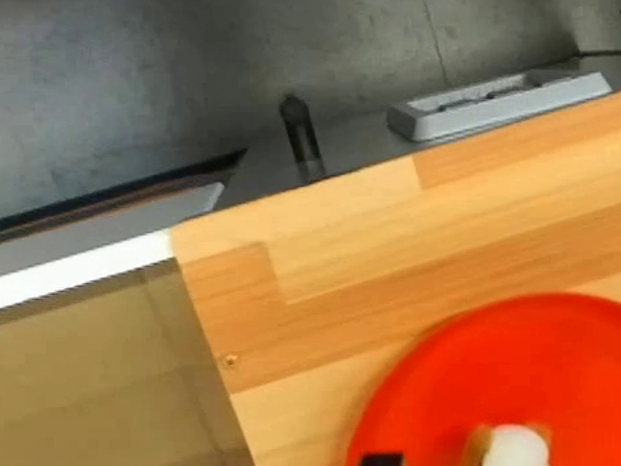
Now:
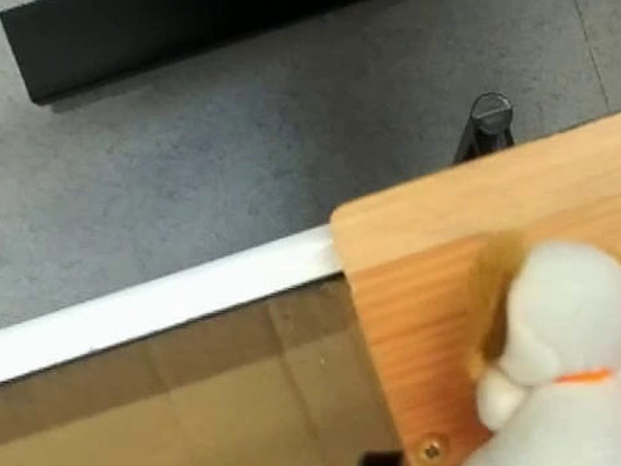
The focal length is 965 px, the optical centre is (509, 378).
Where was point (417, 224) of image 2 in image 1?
[220, 235]
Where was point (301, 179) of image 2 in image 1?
[163, 73]
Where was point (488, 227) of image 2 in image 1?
[265, 238]
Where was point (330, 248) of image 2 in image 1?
[169, 244]
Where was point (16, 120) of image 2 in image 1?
out of view
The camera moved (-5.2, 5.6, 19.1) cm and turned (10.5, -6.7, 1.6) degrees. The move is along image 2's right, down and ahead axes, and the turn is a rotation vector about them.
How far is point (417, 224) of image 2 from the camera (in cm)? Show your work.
Same point in image 1: (220, 235)
Lens distortion: small
With the camera's turn undone = (220, 235) rotated by (-10.5, 6.7, -1.6) degrees = (340, 421)
Shift in y = 421 − 224 = 197 px
Pixels from centre = 421 − 378 = 43 px
Depth = (focal length × move down − pixels from centre × move ahead) ÷ shift = (965 × 5.6 − 43 × 19.1) ÷ 197 = (5404 − 821.3) ÷ 197 = 4582.7 ÷ 197 = 23.3 cm
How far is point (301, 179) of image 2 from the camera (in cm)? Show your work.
Same point in image 1: (163, 73)
Lens distortion: small
With the camera's turn undone = (163, 73) rotated by (-10.5, 6.7, -1.6) degrees = (291, 273)
Shift in y = 273 − 179 = 94 px
Pixels from centre = 273 − 378 = -105 px
Depth = (focal length × move down − pixels from centre × move ahead) ÷ shift = (965 × 5.6 − (-105) × 19.1) ÷ 94 = (5404 − (-2005.5)) ÷ 94 = 7409.5 ÷ 94 = 78.8 cm
